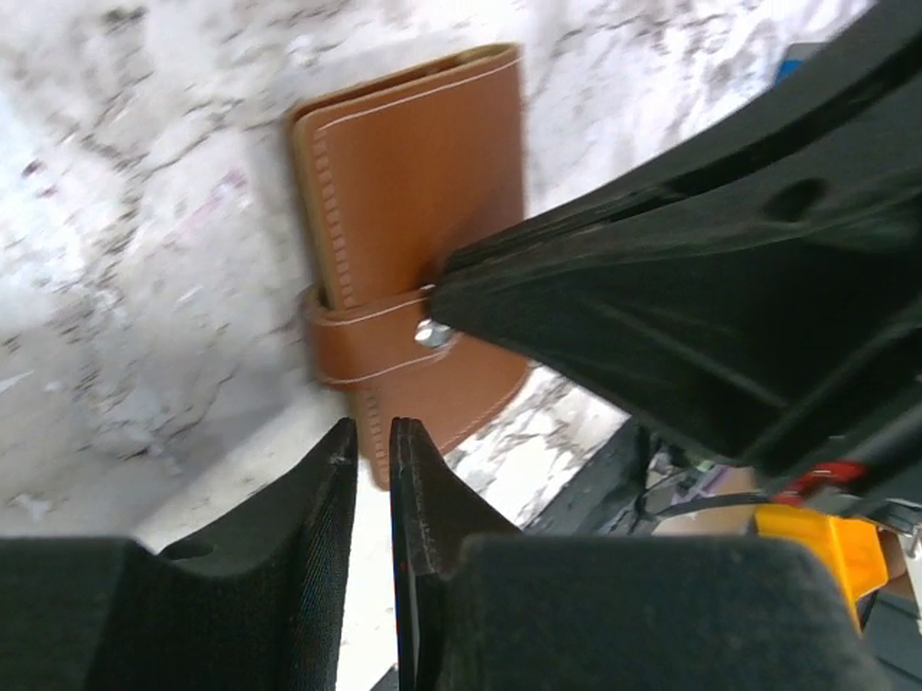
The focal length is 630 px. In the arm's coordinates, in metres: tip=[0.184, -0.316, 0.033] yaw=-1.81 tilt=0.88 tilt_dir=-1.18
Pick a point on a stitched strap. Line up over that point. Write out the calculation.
Stitched strap: at (362, 337)
Going straight down, the gripper lands at: (307, 395)
Error right in the image ≈ 0.007 m
Error up in the image ≈ 0.019 m
Image right, in the arm's axes = (cos(yaw), sin(yaw)) = (cos(-1.81), sin(-1.81)) = (-0.237, -0.972)
Image up, in the arm's axes = (-sin(yaw), cos(yaw)) = (0.972, -0.237)
Move = error right × image right + error up × image up = 0.007 × (-0.237, -0.972) + 0.019 × (0.972, -0.237) = (0.017, -0.011) m
Goal = tip + move = (0.184, -0.316) + (0.017, -0.011) = (0.201, -0.327) m
Distance to move = √(0.017² + (-0.011)²) = 0.02025 m
Lined up before moving (within 0.02 m)? 0.02025 ≥ 0.02, so no
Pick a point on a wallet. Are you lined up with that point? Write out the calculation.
Wallet: at (405, 143)
Going straight down, the gripper lands at: (307, 395)
Error right in the image ≈ 0.020 m
Error up in the image ≈ 0.063 m
Image right, in the arm's axes = (cos(yaw), sin(yaw)) = (cos(-1.81), sin(-1.81)) = (-0.237, -0.972)
Image up, in the arm's axes = (-sin(yaw), cos(yaw)) = (0.972, -0.237)
Move = error right × image right + error up × image up = 0.020 × (-0.237, -0.972) + 0.063 × (0.972, -0.237) = (0.056, -0.034) m
Goal = tip + move = (0.184, -0.316) + (0.056, -0.034) = (0.240, -0.350) m
Distance to move = √(0.056² + (-0.034)²) = 0.066 m
Lined up (within 0.02 m)? 0.066 ≥ 0.02, so no
